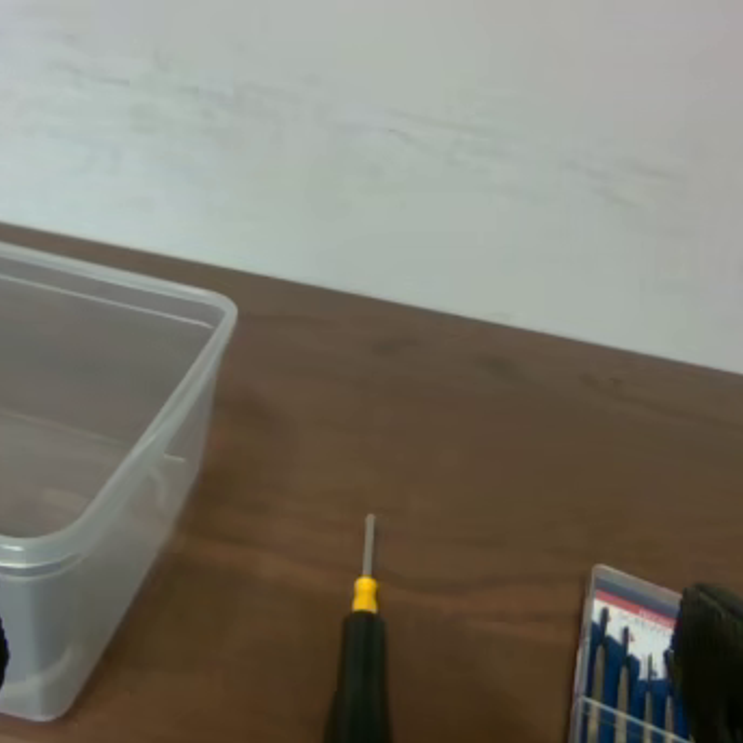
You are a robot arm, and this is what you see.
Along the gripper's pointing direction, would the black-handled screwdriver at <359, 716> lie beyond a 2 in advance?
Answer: yes
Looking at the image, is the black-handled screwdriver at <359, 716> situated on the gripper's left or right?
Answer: right
